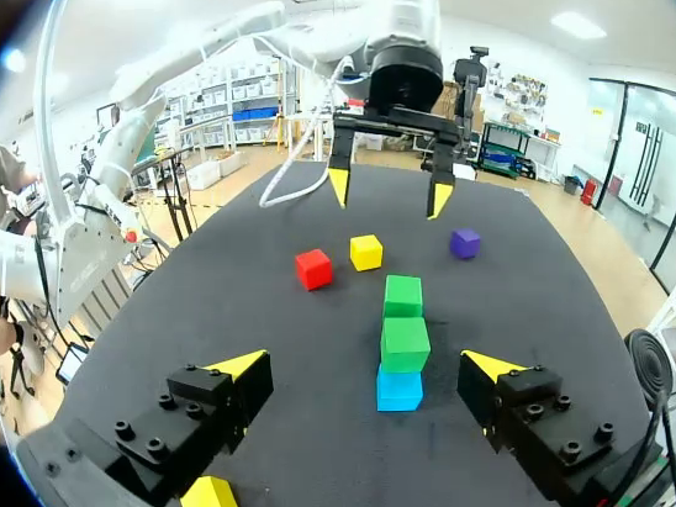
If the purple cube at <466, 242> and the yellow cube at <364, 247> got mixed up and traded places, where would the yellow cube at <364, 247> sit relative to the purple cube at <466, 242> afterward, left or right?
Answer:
Right.
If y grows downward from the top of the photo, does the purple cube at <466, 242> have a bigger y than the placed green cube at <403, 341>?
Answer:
No.
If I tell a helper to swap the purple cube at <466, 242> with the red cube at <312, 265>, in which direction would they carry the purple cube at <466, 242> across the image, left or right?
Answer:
Left.
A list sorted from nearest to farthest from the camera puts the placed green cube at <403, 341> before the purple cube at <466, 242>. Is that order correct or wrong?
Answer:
Correct.
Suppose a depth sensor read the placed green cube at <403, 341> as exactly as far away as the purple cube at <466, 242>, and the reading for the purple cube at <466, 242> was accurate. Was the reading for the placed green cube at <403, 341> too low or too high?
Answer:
Too high.
